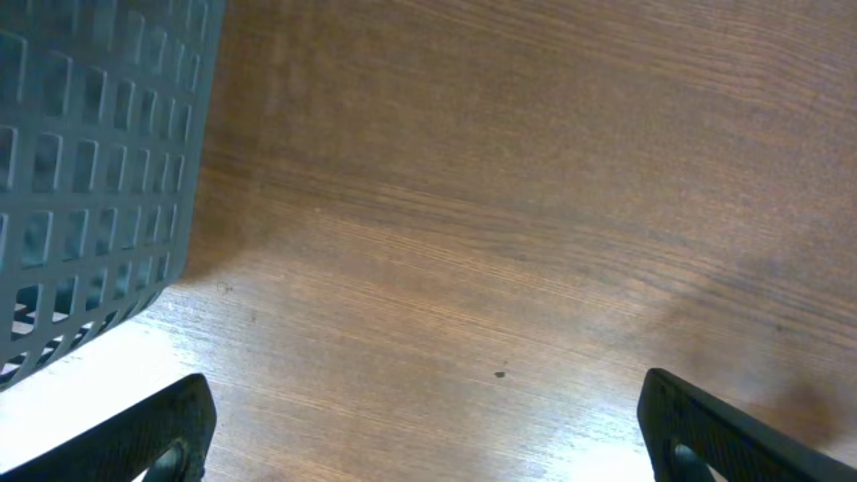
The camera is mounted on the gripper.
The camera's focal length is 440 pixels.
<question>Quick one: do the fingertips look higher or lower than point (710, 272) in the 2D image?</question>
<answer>Lower.</answer>
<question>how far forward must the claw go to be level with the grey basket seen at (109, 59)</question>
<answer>Approximately 17.3 centimetres.</answer>
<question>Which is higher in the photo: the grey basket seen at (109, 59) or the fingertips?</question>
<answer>The grey basket seen at (109, 59).</answer>
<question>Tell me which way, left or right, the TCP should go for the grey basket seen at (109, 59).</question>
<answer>Left.</answer>
